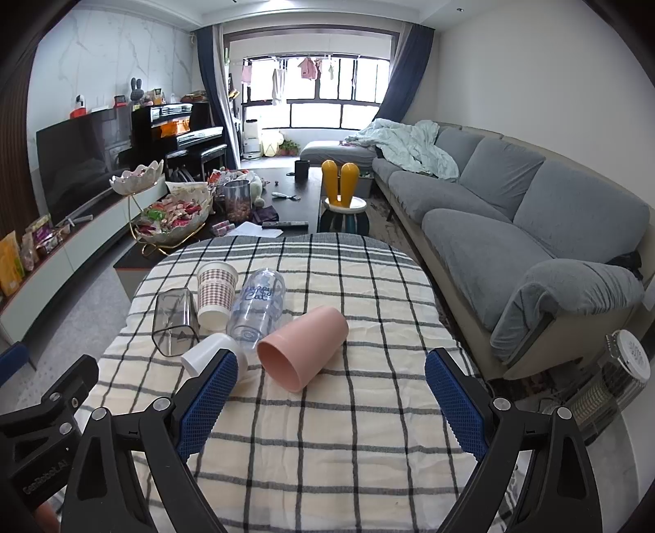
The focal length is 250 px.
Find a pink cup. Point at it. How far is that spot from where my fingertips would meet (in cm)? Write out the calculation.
Where the fingertips would meet: at (333, 351), depth ≈ 12.9 cm
Pink cup: at (294, 352), depth ≈ 26.3 cm
Ahead = object depth − fingertip depth = 26.3 − 12.9 = 13.4 cm
Right of the fingertips ≈ -4.1 cm
Down from the fingertips ≈ 3.9 cm
Distance = √(ahead² + right² + down²) = √(13.4² + (-4.1)² + 3.9²) = 14.5 cm
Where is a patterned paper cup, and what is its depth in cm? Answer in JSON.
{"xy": [217, 276], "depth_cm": 36.7}
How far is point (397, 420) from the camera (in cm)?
26.5
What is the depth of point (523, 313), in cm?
46.5
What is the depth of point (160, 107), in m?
1.61
